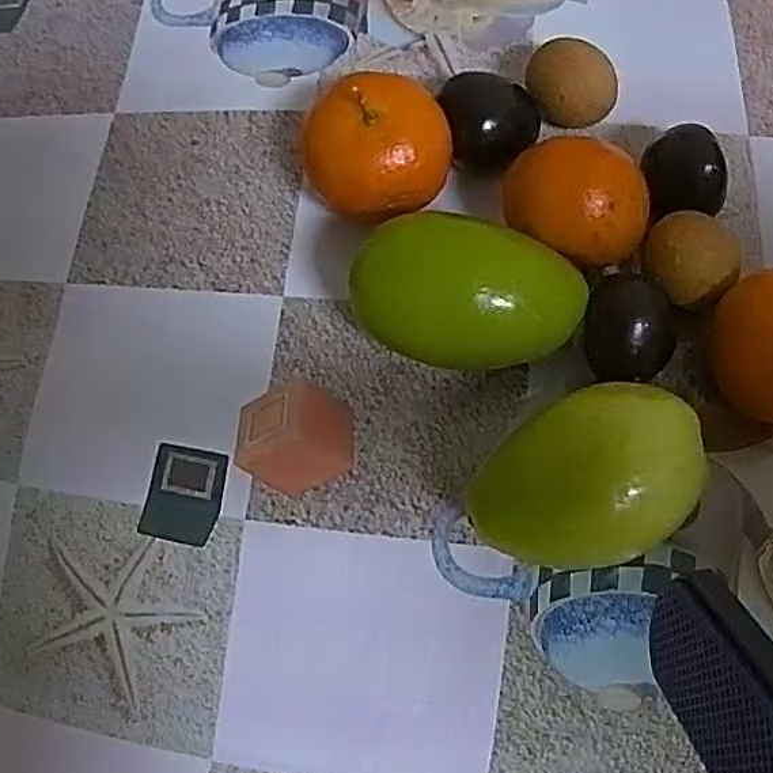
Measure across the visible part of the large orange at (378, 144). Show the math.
Actual span ≈ 3.8 cm
Endpoints: (302, 144), (450, 144)
Apparent span = 450 - 302 = 148 px
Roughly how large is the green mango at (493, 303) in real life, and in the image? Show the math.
Actual span ≈ 5.4 cm
Endpoints: (354, 262), (575, 327)
Apparent span = √((575 - 354)² + (327 - 262)²) = 230 px
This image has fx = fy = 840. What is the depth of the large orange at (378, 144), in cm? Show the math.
Distance = focal length · actual span / apparent span = 840 · 3.8 / 148 = 21.6 cm
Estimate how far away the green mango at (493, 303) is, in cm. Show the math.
Distance = focal length · actual span / apparent span = 840 · 5.4 / 230 = 19.7 cm
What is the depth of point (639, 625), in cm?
17.5
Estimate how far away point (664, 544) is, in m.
0.181
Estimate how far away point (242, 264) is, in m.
0.231
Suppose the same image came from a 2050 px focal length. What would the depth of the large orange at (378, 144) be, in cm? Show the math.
Distance = focal length · actual span / apparent span = 2050 · 3.8 / 148 = 52.6 cm
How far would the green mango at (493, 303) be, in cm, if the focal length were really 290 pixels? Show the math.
Distance = focal length · actual span / apparent span = 290 · 5.4 / 230 = 6.8 cm
